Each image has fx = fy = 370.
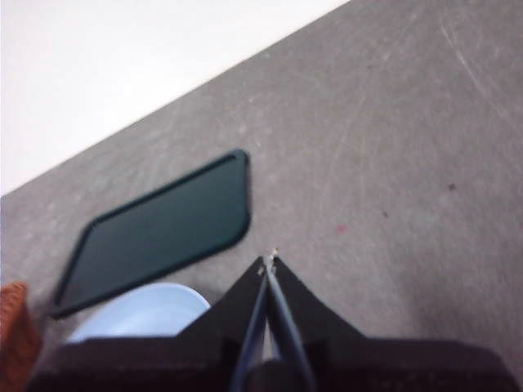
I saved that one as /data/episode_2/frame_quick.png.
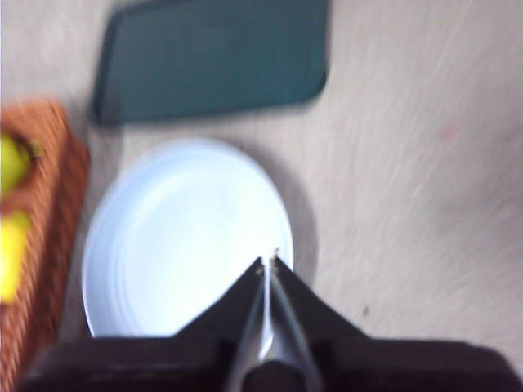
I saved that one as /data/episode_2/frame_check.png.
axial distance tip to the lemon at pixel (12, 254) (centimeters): 19.9
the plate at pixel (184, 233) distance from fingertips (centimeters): 21.2
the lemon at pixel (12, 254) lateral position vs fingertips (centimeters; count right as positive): -24.0
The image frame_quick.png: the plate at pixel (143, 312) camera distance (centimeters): 34.2
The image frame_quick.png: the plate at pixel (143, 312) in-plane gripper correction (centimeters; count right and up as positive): [-11.6, -15.3]
